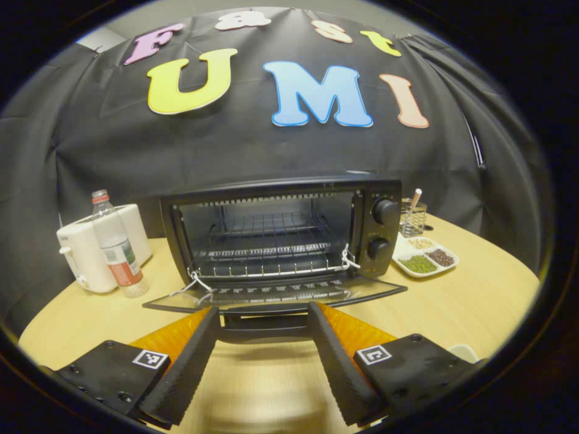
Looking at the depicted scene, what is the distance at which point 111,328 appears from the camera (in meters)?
0.17

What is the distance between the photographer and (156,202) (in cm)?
53.0

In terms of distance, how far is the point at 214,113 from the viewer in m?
0.49

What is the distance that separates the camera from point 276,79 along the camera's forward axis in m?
0.50

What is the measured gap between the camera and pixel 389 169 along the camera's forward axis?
630 mm

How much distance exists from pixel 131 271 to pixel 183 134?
471 mm

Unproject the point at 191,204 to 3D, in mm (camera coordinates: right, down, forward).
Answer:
(-128, -20, 234)

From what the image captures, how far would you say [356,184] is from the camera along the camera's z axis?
24.6 centimetres

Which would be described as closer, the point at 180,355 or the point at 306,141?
the point at 180,355

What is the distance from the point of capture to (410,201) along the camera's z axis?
0.47 metres

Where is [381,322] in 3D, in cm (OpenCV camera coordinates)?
(14.3, 17.0, 22.7)

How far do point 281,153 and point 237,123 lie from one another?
17.3 cm

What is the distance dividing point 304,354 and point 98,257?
416mm

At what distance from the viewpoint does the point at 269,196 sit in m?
0.24

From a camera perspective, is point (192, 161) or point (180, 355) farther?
point (192, 161)

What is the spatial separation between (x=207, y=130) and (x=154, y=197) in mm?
297

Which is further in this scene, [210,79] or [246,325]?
[210,79]

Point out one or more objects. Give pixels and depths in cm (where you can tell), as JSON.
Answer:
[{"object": "white appliance", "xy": [95, 248], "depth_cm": 23.6}, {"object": "door handle", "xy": [264, 325]}, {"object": "black electric oven", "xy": [282, 236]}, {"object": "wire holder", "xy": [412, 217]}]
